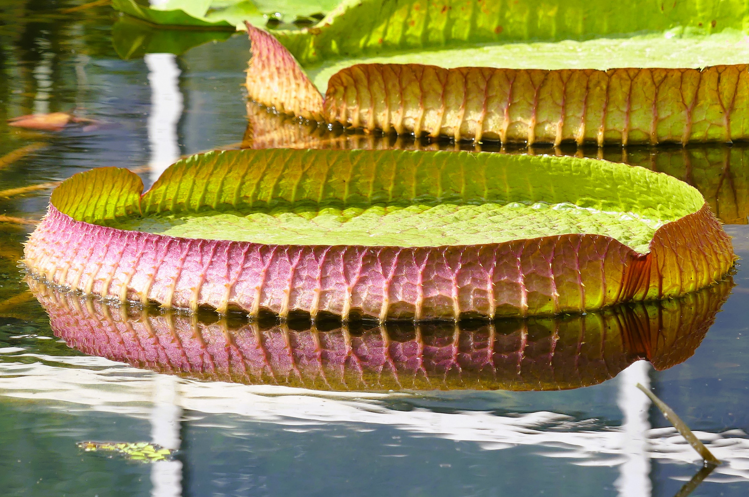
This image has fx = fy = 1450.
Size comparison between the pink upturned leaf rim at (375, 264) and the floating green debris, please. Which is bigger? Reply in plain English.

Size-wise, of the pink upturned leaf rim at (375, 264) and the floating green debris, the bigger one is the pink upturned leaf rim.

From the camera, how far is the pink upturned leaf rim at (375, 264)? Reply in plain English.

In this image, the depth of the pink upturned leaf rim at (375, 264) is roughly 253 cm.

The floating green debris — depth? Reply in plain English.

The estimated depth of the floating green debris from the camera is 214 cm.

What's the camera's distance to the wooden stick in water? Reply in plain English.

In this image, the depth of the wooden stick in water is roughly 213 cm.

